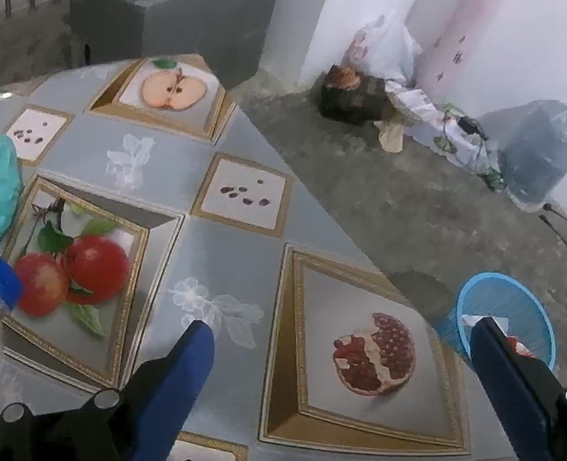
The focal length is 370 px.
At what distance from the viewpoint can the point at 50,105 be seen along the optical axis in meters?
0.286

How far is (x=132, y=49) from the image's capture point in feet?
2.352

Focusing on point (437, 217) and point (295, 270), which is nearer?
point (295, 270)

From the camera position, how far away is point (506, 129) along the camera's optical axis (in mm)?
1268

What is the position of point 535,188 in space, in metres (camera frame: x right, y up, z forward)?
(0.920, 0.158, 1.118)

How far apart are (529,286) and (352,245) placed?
97.0 cm

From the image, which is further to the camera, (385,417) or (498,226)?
(498,226)

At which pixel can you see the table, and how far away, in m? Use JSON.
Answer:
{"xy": [234, 267], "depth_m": 0.237}

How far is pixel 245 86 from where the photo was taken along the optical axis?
121.6 cm

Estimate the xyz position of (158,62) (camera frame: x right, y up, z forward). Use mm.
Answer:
(-142, 179, 355)

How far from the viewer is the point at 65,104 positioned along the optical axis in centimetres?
29.1

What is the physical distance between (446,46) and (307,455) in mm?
1405

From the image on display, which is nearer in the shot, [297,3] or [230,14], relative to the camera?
[230,14]

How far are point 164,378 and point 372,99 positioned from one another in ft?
3.862

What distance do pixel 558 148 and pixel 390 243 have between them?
73.6 centimetres

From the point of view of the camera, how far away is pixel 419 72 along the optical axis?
4.259 ft

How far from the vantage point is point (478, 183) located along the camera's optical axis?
118.4 centimetres

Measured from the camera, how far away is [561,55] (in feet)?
3.128
